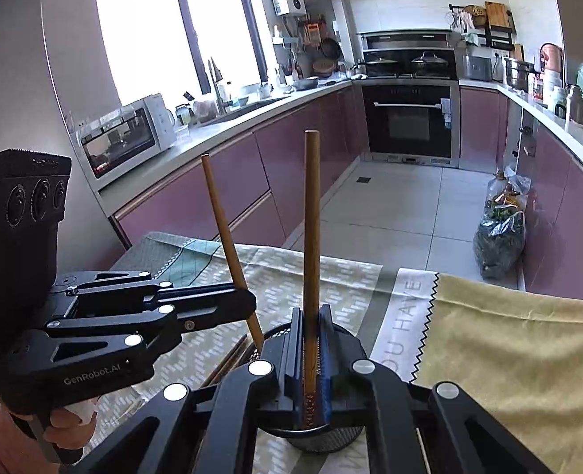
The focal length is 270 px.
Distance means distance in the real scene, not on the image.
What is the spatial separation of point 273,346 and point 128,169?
1052mm

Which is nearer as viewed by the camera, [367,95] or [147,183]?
[147,183]

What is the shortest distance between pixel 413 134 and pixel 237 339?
7.588 ft

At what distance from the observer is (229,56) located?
1.822m

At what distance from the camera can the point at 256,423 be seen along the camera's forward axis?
0.064 meters

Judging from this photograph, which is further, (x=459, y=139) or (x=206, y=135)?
(x=459, y=139)

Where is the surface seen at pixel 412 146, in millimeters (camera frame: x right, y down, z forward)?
(1051, -809, 2137)

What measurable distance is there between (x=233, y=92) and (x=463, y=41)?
2.080 metres

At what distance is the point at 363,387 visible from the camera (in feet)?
0.229

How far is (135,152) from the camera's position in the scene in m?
0.894

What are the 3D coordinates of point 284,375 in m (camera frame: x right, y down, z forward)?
(-0.003, 0.043, 0.076)

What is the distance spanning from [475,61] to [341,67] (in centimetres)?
131.5

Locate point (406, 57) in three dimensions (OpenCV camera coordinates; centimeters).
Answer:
(98.3, -161.5, 187.6)

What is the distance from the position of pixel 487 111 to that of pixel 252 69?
200.3 centimetres

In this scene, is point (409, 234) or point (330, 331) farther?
point (409, 234)

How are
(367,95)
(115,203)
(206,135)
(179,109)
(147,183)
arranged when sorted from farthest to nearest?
(367,95) > (179,109) > (206,135) > (147,183) > (115,203)

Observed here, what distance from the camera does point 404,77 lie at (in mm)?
1797

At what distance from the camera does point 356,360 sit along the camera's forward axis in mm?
78

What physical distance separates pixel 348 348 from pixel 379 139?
2.481 metres

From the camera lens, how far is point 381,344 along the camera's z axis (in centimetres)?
25.9

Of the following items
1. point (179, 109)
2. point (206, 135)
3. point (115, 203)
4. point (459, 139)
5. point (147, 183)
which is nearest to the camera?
point (115, 203)

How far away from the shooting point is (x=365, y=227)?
165.9cm

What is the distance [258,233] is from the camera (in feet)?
4.298
